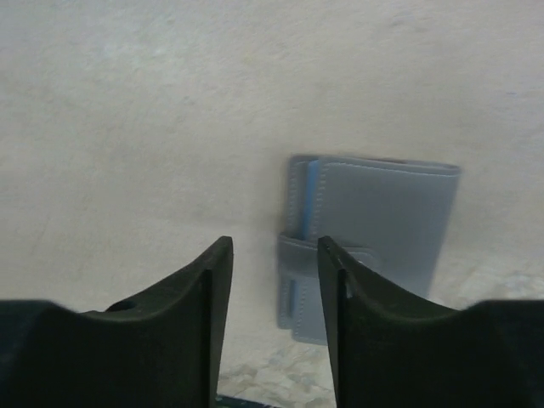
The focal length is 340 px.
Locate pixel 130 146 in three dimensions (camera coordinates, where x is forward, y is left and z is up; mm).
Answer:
(167, 74, 31)

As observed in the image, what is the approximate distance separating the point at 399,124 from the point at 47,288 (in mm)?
220

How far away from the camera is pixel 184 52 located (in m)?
0.151

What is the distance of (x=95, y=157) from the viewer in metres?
0.169

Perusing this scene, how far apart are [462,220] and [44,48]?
0.728 ft

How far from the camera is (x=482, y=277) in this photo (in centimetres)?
18.8

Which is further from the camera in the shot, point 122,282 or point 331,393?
point 331,393

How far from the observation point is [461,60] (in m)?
0.149

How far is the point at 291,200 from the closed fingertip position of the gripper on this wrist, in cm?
3.3

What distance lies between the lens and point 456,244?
0.181m

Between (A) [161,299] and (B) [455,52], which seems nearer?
(A) [161,299]

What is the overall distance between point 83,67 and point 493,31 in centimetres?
18.6

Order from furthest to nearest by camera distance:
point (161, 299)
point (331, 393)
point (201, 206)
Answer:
point (331, 393), point (201, 206), point (161, 299)

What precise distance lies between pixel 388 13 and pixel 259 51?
0.058 metres

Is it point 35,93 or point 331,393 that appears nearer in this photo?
point 35,93

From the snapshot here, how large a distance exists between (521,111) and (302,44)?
108mm

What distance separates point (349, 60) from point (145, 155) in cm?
10.9

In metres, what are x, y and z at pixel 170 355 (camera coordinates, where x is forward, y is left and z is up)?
(0.066, 0.021, -0.029)

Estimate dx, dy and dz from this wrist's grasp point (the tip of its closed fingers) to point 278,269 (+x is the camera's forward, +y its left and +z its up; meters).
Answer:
(0.036, -0.002, -0.018)

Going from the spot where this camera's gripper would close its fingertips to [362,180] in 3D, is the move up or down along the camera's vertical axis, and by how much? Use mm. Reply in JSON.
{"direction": "up", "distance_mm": 29}

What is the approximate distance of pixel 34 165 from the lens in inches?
6.75

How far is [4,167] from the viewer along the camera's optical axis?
0.172 meters

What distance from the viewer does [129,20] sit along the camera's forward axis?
0.147 m

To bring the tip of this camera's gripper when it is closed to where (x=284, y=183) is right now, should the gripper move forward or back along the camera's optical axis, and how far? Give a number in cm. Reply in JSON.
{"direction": "forward", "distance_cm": 2.2}

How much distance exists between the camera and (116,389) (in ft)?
0.170

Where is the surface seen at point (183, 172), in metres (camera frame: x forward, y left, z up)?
(0.171, 0.048, 0.018)

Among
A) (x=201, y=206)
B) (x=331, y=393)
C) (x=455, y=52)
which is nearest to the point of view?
(x=455, y=52)
